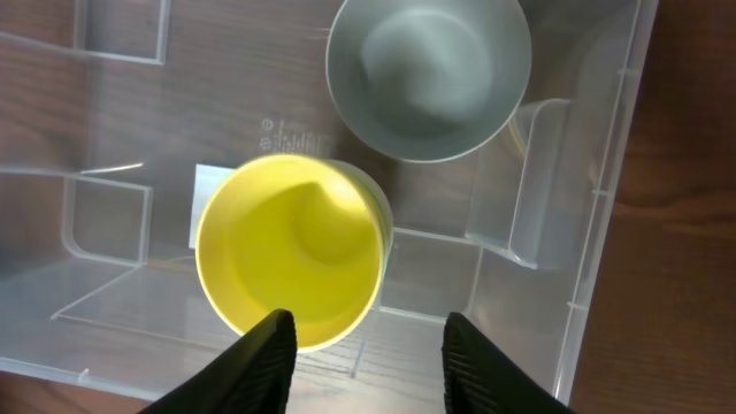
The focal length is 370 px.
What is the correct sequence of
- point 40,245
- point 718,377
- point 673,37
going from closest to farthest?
point 673,37 → point 718,377 → point 40,245

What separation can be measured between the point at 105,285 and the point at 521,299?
0.361 metres

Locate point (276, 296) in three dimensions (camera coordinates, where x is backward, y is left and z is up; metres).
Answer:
(-0.175, 0.041, -0.042)

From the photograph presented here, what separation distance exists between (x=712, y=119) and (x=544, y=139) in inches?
7.13

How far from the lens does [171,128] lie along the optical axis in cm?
31.0

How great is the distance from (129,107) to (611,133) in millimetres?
344

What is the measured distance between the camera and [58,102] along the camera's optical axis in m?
0.320

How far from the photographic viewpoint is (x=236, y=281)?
6.55 inches

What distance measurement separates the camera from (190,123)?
30.8 centimetres

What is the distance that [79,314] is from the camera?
0.304 m

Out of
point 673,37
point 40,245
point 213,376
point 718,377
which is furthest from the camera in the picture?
point 40,245

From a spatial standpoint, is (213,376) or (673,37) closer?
(213,376)

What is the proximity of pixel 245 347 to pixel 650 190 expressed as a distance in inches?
12.70

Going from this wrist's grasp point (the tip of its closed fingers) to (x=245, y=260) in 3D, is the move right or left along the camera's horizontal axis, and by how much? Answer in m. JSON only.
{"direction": "left", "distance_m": 0.055}

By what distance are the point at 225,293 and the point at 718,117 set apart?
0.355 m

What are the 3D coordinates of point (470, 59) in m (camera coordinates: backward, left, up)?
(-0.259, -0.074, 0.102)

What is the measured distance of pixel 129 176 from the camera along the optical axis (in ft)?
1.045

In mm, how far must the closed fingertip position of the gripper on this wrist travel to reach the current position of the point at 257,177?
94

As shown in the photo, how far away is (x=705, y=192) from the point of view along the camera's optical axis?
27.9 cm

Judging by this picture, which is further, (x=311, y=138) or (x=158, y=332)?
(x=158, y=332)

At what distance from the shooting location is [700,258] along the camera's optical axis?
11.15 inches

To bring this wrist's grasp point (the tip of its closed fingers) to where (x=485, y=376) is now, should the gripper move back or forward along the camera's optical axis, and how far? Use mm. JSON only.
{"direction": "back", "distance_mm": 31}

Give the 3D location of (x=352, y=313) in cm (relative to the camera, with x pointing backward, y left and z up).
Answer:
(-15.4, 0.5, -4.5)

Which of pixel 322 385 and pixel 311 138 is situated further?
pixel 322 385

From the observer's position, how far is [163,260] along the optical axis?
1.060ft

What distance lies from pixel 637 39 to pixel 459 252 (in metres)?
0.186

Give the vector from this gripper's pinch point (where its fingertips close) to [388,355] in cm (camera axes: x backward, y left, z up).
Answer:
(-21.9, -2.0, -9.2)
